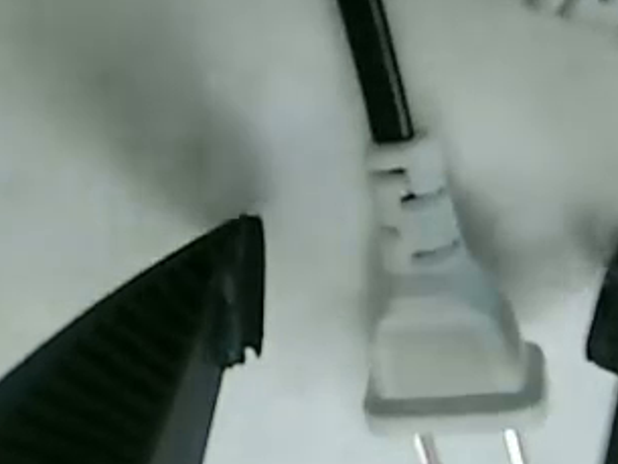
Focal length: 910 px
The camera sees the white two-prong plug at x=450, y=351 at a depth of 12.3 centimetres.
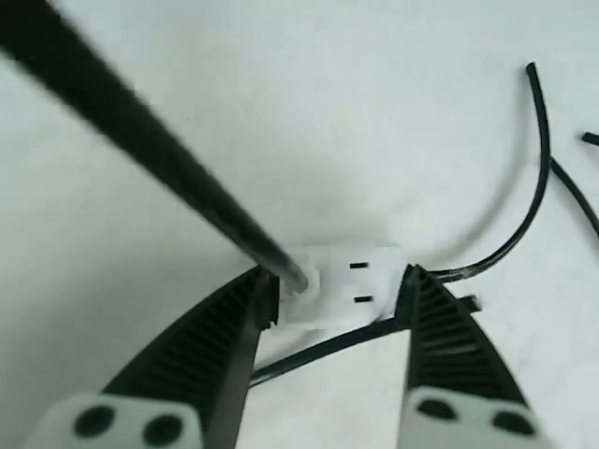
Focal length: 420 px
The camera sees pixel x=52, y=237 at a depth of 15.7 centimetres.
